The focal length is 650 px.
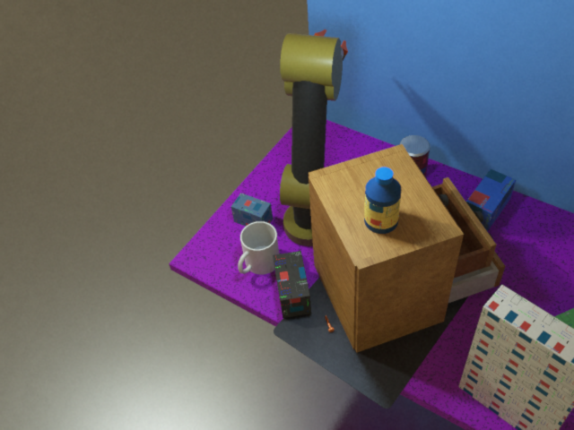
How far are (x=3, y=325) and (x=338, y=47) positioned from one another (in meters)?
1.724

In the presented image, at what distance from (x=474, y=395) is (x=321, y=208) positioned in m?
0.482

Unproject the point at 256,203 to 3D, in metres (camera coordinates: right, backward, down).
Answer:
(-0.073, -1.590, -0.027)

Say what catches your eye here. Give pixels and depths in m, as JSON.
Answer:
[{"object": "box", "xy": [292, 284], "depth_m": 1.418}, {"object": "bottle", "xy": [382, 202], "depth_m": 1.125}, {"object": "mug", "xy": [258, 240], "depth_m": 1.561}]

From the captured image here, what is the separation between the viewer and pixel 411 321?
1.364 m

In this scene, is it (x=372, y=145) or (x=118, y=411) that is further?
(x=118, y=411)

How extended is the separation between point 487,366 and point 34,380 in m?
1.634

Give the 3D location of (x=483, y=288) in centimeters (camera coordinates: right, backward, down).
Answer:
(43.2, -143.1, 16.0)

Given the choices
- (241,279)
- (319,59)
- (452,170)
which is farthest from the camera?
(452,170)

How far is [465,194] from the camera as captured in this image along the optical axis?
1642 mm

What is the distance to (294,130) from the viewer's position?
1.401 m

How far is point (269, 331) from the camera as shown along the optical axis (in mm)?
2285

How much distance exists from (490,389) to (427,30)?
81.5 centimetres

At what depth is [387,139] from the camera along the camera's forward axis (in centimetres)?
185.6

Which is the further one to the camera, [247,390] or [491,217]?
[247,390]

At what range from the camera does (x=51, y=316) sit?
2.389m

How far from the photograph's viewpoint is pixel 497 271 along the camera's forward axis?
4.580 feet

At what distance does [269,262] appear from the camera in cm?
150.5
